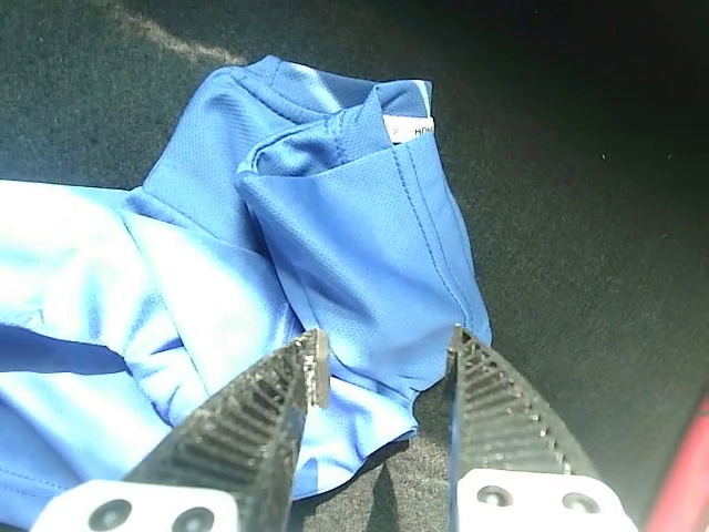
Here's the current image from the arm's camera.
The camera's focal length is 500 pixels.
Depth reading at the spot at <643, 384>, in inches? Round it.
About 10in.
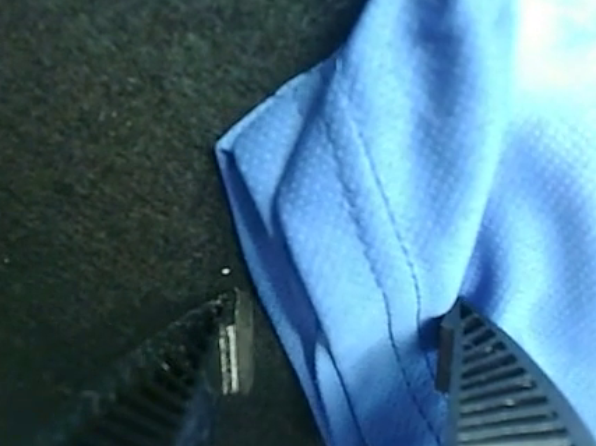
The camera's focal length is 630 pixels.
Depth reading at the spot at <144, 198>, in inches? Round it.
About 5in.
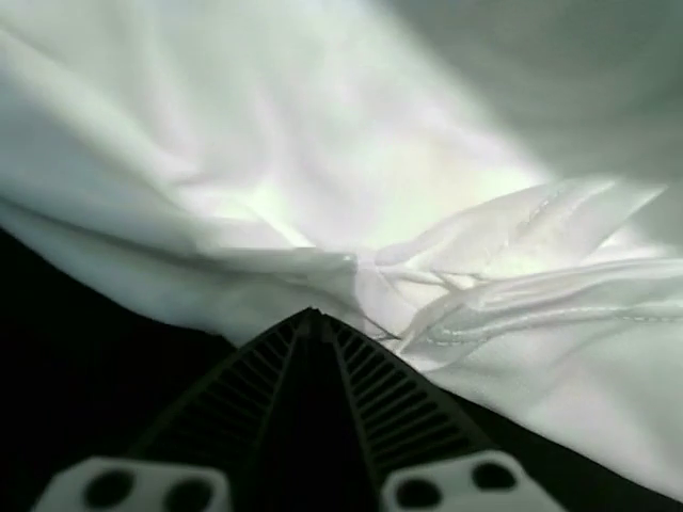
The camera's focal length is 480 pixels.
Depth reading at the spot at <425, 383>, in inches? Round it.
About 4in.
